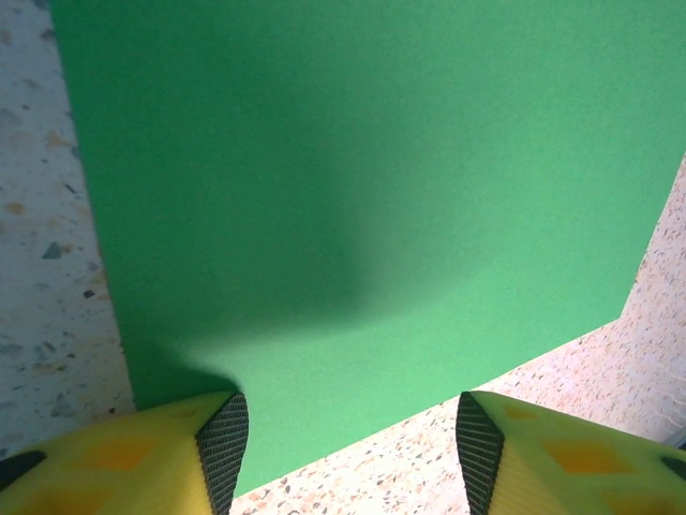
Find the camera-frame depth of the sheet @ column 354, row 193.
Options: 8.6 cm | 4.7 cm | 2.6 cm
8.6 cm
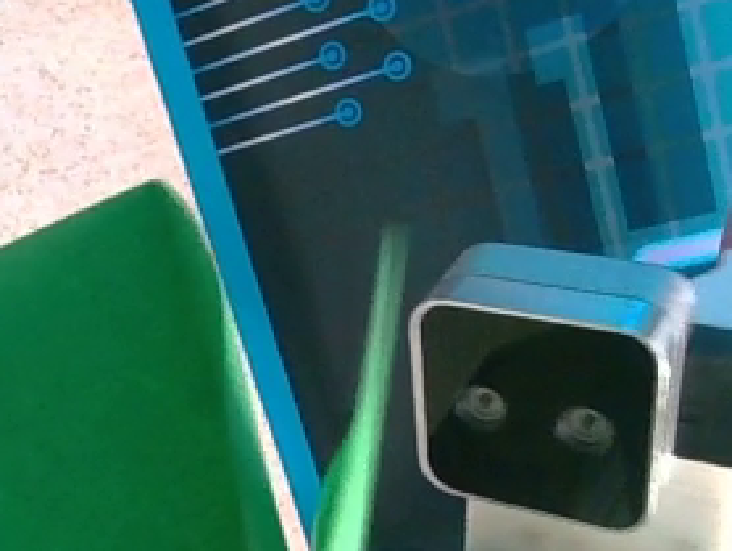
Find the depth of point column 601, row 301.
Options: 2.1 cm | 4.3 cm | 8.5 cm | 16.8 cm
16.8 cm
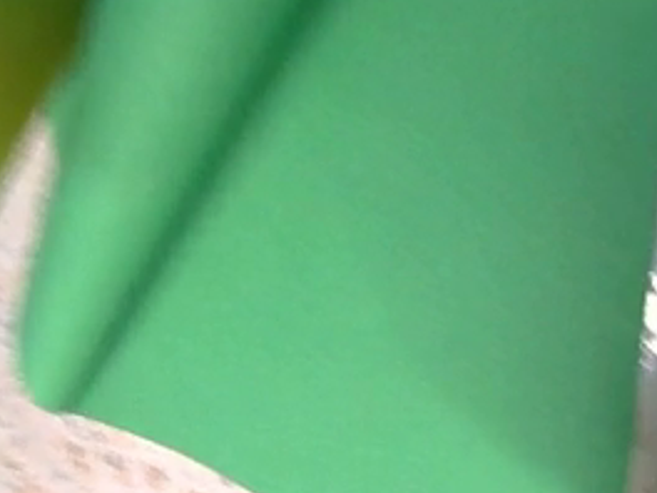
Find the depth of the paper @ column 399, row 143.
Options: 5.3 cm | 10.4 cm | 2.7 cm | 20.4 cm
10.4 cm
